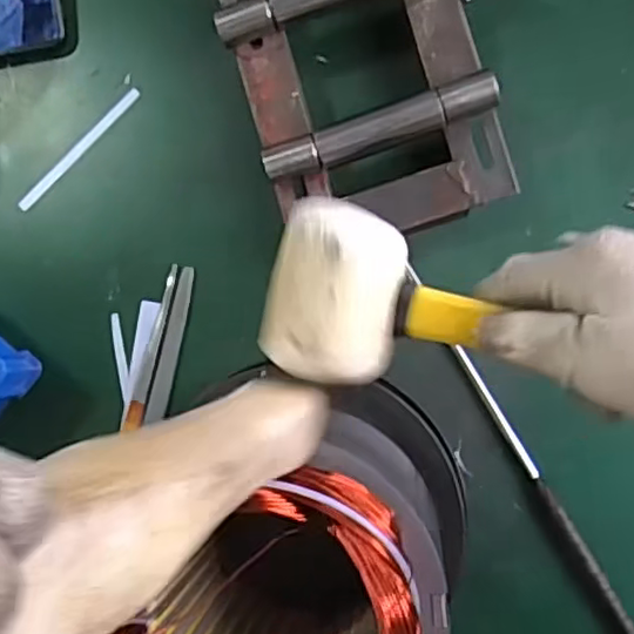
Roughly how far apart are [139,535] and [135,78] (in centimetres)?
41.3

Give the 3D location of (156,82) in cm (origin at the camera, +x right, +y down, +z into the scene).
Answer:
(-10.6, -15.4, 48.7)

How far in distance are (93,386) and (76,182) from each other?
138 mm

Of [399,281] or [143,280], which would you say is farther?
[143,280]

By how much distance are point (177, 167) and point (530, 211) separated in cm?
22.4

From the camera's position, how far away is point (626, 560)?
450mm

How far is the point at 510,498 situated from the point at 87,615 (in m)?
0.365

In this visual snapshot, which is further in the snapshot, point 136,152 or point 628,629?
point 136,152

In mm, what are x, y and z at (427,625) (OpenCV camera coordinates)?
(47, 130, 310)

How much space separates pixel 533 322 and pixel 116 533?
0.599ft

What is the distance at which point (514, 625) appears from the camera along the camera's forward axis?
1.447 feet

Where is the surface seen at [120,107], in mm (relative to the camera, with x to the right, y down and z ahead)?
(-131, -139, 492)

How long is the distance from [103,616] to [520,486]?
36.0 cm

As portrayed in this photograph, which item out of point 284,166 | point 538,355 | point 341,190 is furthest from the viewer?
point 341,190

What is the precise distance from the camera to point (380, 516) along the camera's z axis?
30.2 cm

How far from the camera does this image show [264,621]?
0.412 m

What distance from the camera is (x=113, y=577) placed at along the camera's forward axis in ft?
0.430

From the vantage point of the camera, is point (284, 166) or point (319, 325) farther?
point (284, 166)

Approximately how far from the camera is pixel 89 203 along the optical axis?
495mm

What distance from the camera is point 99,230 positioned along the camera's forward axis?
493mm

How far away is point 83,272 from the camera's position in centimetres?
49.3

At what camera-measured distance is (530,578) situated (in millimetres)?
443

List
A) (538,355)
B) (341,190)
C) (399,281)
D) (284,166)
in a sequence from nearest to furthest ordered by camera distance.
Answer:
(538,355) < (399,281) < (284,166) < (341,190)
